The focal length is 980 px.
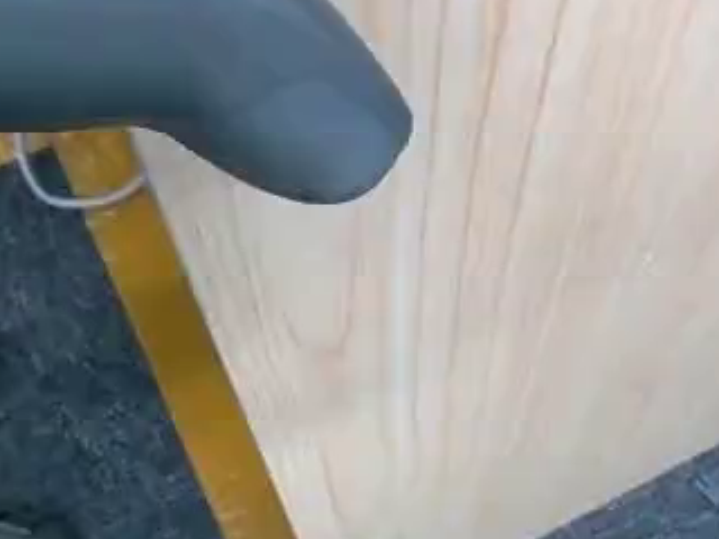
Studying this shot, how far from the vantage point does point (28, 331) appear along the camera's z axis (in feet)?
2.321

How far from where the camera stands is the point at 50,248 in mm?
736

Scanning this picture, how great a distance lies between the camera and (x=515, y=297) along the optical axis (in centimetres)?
29.0

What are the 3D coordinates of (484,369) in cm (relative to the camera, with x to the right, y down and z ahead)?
(4.3, 3.4, 32.9)

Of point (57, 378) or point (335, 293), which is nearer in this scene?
point (335, 293)

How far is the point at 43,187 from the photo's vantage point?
75.6 cm

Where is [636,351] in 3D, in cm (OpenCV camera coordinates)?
(11.3, 3.4, 38.9)

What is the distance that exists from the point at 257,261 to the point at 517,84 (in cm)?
6.6

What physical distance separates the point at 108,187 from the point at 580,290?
0.520 m

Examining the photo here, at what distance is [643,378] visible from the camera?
0.428 meters

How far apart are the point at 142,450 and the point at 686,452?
0.369 metres

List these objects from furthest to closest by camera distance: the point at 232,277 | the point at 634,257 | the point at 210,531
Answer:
1. the point at 210,531
2. the point at 634,257
3. the point at 232,277

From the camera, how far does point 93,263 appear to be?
730mm

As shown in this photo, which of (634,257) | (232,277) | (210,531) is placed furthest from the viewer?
(210,531)

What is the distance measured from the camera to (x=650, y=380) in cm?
43.8

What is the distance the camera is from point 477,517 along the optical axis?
50.8 cm

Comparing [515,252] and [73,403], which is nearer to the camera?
[515,252]

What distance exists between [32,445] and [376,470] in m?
0.386

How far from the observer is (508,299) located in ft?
0.944

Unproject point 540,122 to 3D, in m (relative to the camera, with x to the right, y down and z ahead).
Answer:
(0.040, -0.032, 0.217)

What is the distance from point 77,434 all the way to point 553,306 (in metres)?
0.457

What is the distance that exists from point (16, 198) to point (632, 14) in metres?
0.638

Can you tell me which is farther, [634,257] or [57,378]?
[57,378]
